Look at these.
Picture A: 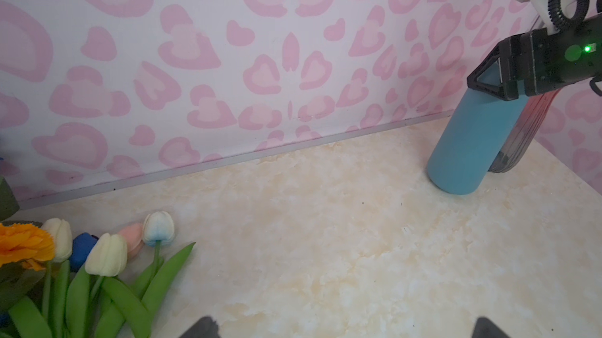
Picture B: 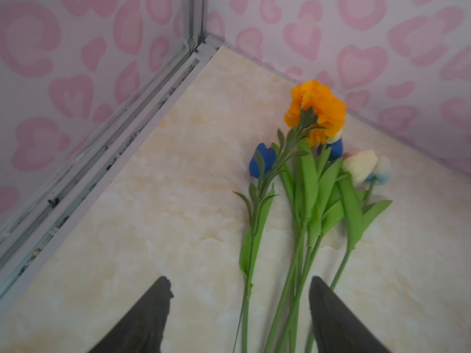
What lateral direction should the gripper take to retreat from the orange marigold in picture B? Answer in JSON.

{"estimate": "left"}

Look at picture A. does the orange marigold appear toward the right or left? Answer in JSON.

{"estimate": "left"}

